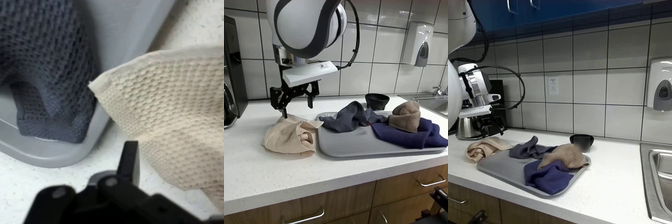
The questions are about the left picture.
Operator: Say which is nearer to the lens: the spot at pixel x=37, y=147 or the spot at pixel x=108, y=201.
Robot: the spot at pixel x=108, y=201
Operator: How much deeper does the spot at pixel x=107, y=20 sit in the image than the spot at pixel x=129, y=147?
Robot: roughly 6.5 centimeters
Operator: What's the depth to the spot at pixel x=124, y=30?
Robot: roughly 21.5 centimeters
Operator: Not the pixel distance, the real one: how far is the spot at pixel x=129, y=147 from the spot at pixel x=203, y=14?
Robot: roughly 10.9 centimeters
